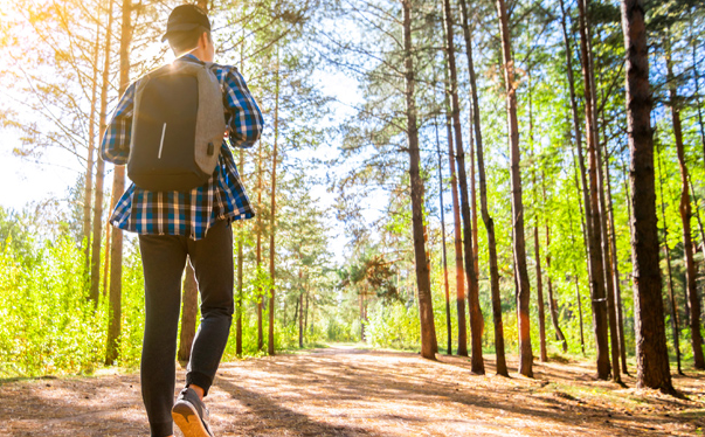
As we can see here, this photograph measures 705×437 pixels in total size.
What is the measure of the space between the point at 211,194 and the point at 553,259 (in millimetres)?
20975

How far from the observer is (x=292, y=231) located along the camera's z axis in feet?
67.5

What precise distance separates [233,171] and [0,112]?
13663 millimetres

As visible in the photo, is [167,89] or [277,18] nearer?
[167,89]

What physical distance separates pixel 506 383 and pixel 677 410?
327cm

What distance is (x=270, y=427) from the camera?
11.8ft

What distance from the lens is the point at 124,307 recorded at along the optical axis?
1281cm

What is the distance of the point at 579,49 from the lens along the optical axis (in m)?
11.8

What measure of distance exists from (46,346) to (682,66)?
18.5 metres

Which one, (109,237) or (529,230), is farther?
(529,230)

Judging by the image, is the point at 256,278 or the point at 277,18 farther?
the point at 256,278

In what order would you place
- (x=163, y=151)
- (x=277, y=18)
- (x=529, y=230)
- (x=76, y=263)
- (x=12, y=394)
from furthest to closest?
(x=529, y=230) → (x=76, y=263) → (x=277, y=18) → (x=12, y=394) → (x=163, y=151)

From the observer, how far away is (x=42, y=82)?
33.3 feet

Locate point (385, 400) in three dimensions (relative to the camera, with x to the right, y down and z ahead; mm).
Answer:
(360, 2041, 5417)

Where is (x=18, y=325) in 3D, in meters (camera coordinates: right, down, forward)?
(-6.38, 2.02, 8.71)

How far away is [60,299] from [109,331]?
197 inches

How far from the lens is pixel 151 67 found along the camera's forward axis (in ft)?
27.1

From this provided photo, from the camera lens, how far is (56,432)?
10.4ft

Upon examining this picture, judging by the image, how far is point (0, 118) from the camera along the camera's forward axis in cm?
1224

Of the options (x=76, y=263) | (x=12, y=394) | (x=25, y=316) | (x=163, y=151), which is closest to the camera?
(x=163, y=151)

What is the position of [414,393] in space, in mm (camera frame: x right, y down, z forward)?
(801, 2269, 6273)

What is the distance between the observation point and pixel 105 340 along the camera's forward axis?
945 cm

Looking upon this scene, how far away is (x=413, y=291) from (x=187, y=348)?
39.7 metres
